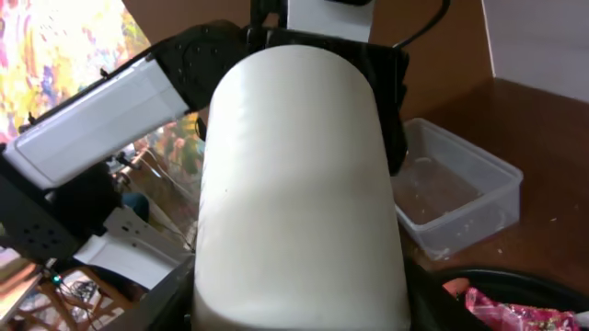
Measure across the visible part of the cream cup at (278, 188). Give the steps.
Physical span ≈ 5.8 cm
Edges: (202, 188), (391, 188)
Span in pixels = 391 - 202 = 189 px
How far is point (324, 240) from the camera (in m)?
0.072
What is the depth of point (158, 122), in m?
0.271
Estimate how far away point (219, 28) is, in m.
0.230
